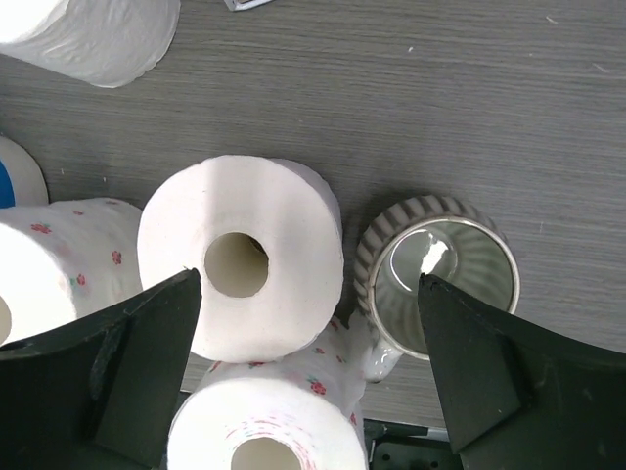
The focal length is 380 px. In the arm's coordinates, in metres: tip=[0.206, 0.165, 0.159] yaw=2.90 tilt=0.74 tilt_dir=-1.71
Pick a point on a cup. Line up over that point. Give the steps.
Cup: at (437, 235)
Going straight down, the gripper lands at: (317, 257)
Error right in the picture ≈ 0.080 m
Error up in the picture ≈ -0.001 m
Picture right, in the arm's axes = (cos(yaw), sin(yaw)) = (cos(2.90), sin(2.90)) = (-0.971, 0.239)
Picture up, in the arm's axes = (-sin(yaw), cos(yaw)) = (-0.239, -0.971)
Move = error right * picture right + error up * picture up = 0.080 * (-0.971, 0.239) + (-0.001) * (-0.239, -0.971) = (-0.077, 0.020) m
Goal = tip + move = (0.206, 0.165) + (-0.077, 0.020) = (0.129, 0.185) m
Distance to move = sqrt((-0.077)^2 + 0.020^2) = 0.080 m
Already lined up (within 0.02 m)? 0.080 >= 0.02, so no
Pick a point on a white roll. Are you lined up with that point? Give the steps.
White roll: at (252, 220)
Going straight down, the gripper lands at: (317, 257)
Error right in the picture ≈ -0.033 m
Error up in the picture ≈ 0.019 m
Picture right, in the arm's axes = (cos(yaw), sin(yaw)) = (cos(2.90), sin(2.90)) = (-0.971, 0.239)
Picture up, in the arm's axes = (-sin(yaw), cos(yaw)) = (-0.239, -0.971)
Move = error right * picture right + error up * picture up = -0.033 * (-0.971, 0.239) + 0.019 * (-0.239, -0.971) = (0.028, -0.026) m
Goal = tip + move = (0.206, 0.165) + (0.028, -0.026) = (0.234, 0.139) m
Distance to move = sqrt(0.028^2 + (-0.026)^2) = 0.038 m
Lined up (within 0.02 m)? 0.038 >= 0.02, so no
